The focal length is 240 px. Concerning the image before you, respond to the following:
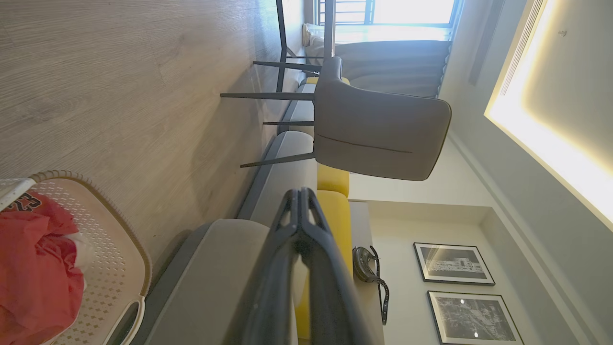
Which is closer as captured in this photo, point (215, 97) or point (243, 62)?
point (215, 97)

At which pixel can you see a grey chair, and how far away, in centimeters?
[378, 131], 97.1 centimeters

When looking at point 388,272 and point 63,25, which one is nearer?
point 63,25

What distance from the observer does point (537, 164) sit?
2255 millimetres

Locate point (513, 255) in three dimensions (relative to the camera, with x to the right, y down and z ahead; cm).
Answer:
(202.2, 88.5, 217.8)

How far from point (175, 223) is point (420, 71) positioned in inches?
156.22

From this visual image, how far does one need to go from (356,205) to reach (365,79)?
81.93 inches

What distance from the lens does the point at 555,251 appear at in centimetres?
196.6

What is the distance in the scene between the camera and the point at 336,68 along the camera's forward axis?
115.4 centimetres

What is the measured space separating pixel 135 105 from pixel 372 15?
388.0cm

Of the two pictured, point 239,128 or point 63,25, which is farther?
point 239,128

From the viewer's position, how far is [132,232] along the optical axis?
40.2cm

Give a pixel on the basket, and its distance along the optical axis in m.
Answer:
[112,249], 0.419 m

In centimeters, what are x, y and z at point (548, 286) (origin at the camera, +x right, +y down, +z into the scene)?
(204.0, 102.6, 182.8)

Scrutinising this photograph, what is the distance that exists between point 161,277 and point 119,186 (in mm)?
303

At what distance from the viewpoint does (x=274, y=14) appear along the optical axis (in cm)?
179.9

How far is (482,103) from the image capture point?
315.3cm

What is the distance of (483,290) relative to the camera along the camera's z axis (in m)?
2.140

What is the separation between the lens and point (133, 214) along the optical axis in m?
0.581
